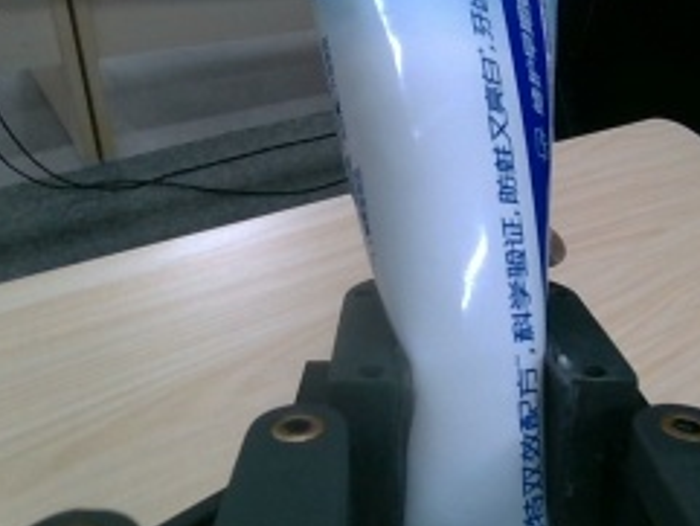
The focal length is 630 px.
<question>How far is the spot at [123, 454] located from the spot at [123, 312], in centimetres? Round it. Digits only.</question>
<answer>8</answer>
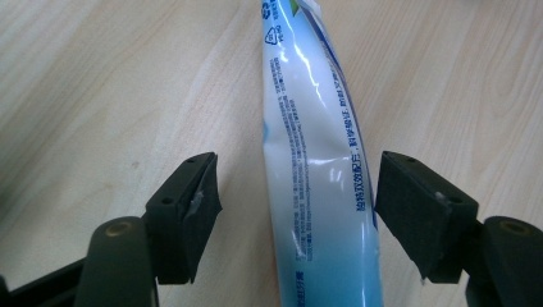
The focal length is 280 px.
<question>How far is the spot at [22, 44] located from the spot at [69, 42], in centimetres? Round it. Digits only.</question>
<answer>2</answer>
